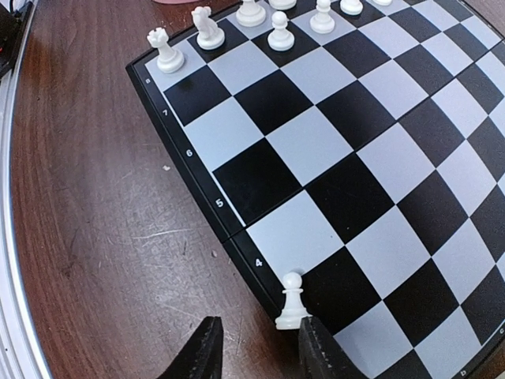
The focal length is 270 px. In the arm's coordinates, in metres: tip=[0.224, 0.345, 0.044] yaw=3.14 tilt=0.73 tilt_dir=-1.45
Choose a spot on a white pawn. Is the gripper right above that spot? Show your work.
White pawn: pixel (293, 312)
Going straight down, the gripper lands at: (268, 316)
Error right in the image ≈ 0.013 m
Error up in the image ≈ 0.006 m
Image right, in the arm's axes = (cos(yaw), sin(yaw)) = (cos(3.14), sin(3.14)) = (-1.000, 0.002)
Image up, in the arm's axes = (-sin(yaw), cos(yaw)) = (-0.002, -1.000)
Move = error right × image right + error up × image up = 0.013 × (-1.000, 0.002) + 0.006 × (-0.002, -1.000) = (-0.013, -0.006) m
Goal = tip + move = (0.224, 0.345) + (-0.013, -0.006) = (0.211, 0.339) m
Length of the move = √((-0.013)² + (-0.006)²) = 0.014 m
Lined up (within 0.02 m)? 0.014 < 0.02, so yes
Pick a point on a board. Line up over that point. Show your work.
Board: pixel (339, 158)
Going straight down, the gripper lands at: (268, 316)
Error right in the image ≈ 0.038 m
Error up in the image ≈ 0.074 m
Image right, in the arm's axes = (cos(yaw), sin(yaw)) = (cos(3.14), sin(3.14)) = (-1.000, 0.002)
Image up, in the arm's axes = (-sin(yaw), cos(yaw)) = (-0.002, -1.000)
Move = error right × image right + error up × image up = 0.038 × (-1.000, 0.002) + 0.074 × (-0.002, -1.000) = (-0.038, -0.074) m
Goal = tip + move = (0.224, 0.345) + (-0.038, -0.074) = (0.186, 0.271) m
Length of the move = √((-0.038)² + (-0.074)²) = 0.083 m
Lined up before the move (within 0.02 m)? 0.083 ≥ 0.02, so no
